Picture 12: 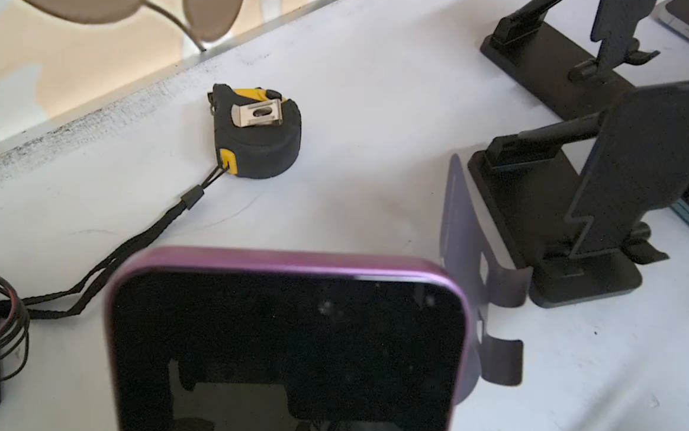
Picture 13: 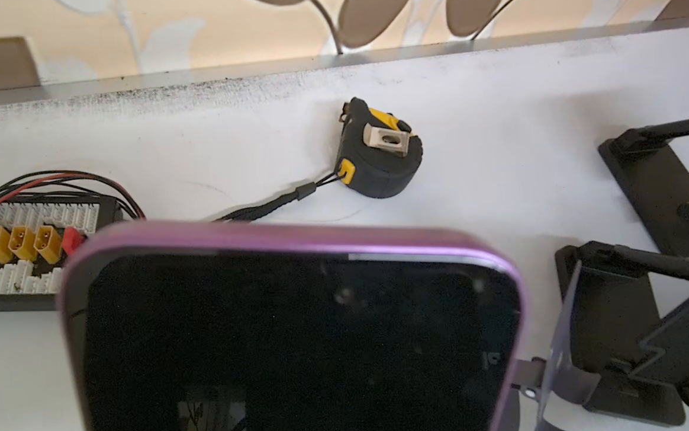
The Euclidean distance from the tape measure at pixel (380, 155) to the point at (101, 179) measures 19.3 centimetres.
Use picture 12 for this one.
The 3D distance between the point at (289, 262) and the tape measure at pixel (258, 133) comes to 21.1 centimetres.
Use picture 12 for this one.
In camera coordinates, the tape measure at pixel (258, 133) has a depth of 26.7 centimetres.
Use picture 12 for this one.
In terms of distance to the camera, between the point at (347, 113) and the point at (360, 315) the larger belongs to the point at (347, 113).
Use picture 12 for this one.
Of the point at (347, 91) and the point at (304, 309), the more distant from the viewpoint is the point at (347, 91).
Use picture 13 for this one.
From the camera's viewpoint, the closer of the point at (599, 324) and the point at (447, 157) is the point at (599, 324).
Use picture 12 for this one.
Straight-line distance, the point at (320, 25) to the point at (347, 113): 11.1 centimetres.
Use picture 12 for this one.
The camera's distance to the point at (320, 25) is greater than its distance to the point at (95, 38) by 8.6 centimetres.
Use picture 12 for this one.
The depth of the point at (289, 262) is 7.1 centimetres.
